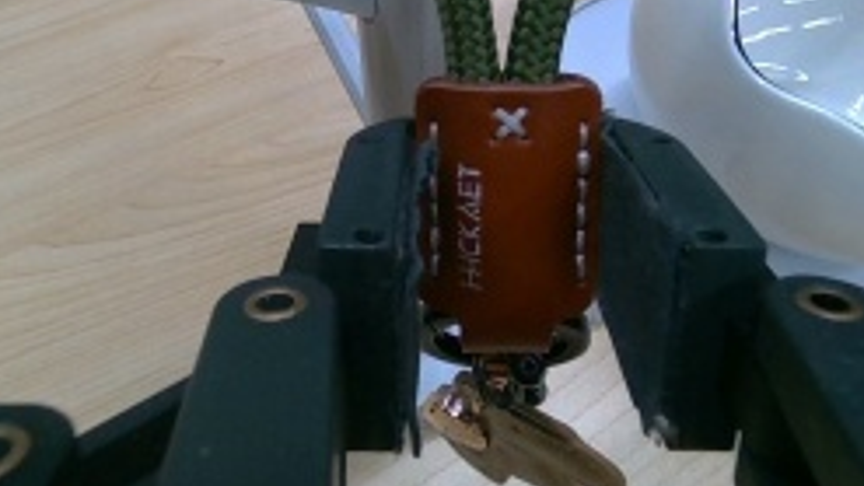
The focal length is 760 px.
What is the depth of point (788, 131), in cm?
18.6
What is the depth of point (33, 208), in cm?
25.8
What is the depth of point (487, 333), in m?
0.093
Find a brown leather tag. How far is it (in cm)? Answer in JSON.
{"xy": [508, 211], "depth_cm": 9.1}
